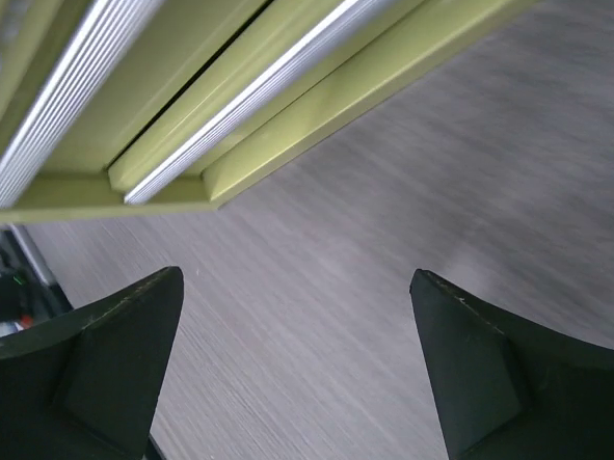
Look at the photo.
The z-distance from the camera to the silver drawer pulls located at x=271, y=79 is 15.3 centimetres.
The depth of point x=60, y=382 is 7.5 centimetres.
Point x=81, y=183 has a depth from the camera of 19.0 centimetres.
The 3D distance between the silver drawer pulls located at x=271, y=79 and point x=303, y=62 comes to 1.4 centimetres.
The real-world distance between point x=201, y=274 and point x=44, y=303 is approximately 28.1 centimetres.
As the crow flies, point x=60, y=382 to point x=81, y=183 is 13.9 centimetres.
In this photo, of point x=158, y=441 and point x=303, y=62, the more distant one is point x=158, y=441.
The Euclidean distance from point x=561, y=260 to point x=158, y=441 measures 34.5 centimetres.
